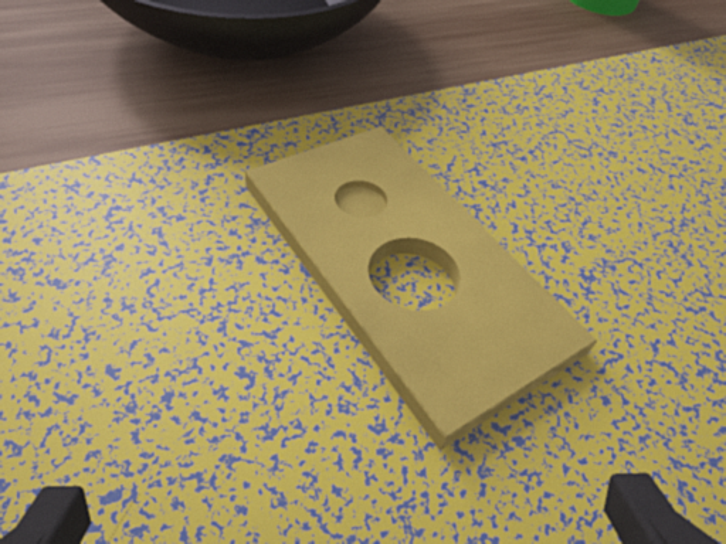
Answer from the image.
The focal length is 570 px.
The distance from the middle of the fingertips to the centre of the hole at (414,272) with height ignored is 83 millimetres.
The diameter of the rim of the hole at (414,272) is 29 millimetres.
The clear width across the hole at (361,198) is 19 millimetres.
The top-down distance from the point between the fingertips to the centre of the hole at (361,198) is 112 millimetres.
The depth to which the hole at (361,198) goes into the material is 3 millimetres.
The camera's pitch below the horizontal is 51 deg.
